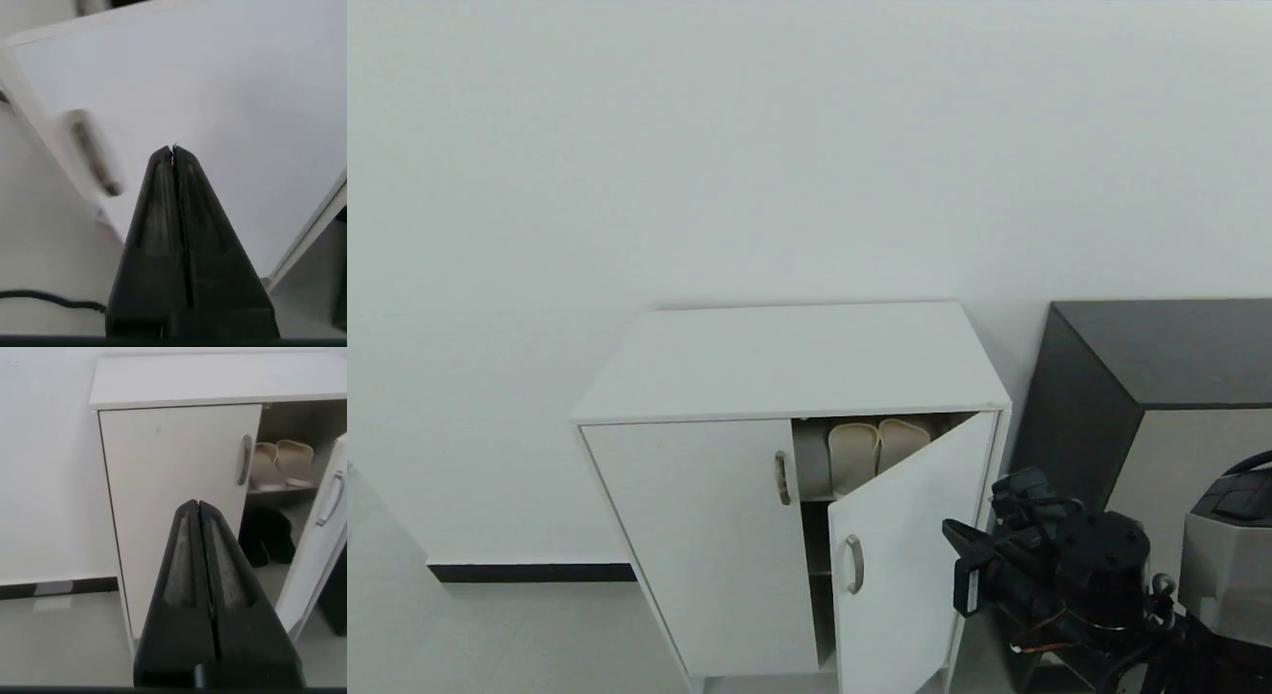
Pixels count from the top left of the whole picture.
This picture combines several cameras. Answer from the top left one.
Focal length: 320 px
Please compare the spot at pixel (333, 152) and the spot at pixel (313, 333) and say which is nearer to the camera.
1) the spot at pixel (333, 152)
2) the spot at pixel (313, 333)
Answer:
1
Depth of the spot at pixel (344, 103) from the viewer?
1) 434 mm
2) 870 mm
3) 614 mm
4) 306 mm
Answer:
4
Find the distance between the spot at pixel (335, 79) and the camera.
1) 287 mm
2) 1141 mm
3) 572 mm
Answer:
1
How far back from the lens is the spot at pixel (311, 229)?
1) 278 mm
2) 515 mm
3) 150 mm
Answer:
2
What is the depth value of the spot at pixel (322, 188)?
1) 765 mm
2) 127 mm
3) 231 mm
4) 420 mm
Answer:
4
